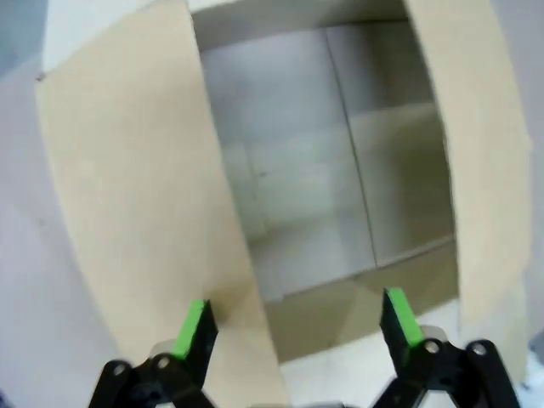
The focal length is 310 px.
Compute the depth of the surface at <56, 261> in camera coordinates. In mm, please. -> around 279 mm
closest to cam between the surface at <446, 13> and the surface at <295, 174>? -> the surface at <446, 13>
Which one's nearer, the surface at <261, 345> or the surface at <25, 348>? -> the surface at <261, 345>
How far is the surface at <312, 195> from me, looking through this camera? In mm, please. -> around 290 mm
Quick one: depth of the surface at <235, 150>? In mm, please. -> around 273 mm
Measure how far the surface at <261, 345> and the surface at <312, 195> are from each other. In mm, please. -> around 167 mm
